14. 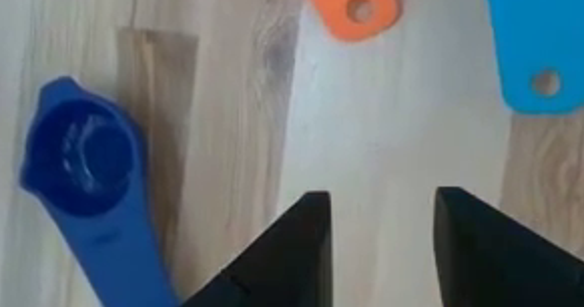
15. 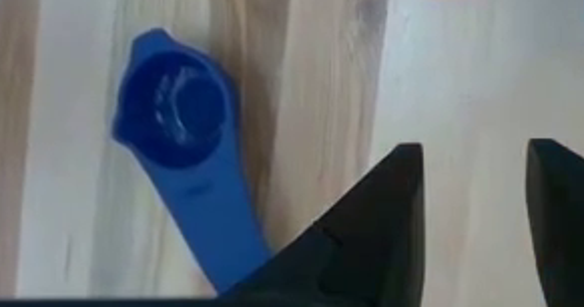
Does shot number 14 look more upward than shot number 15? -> yes
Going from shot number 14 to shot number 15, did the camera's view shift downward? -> yes
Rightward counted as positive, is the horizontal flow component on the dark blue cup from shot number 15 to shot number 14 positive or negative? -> negative
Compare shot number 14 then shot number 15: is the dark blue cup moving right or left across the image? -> right
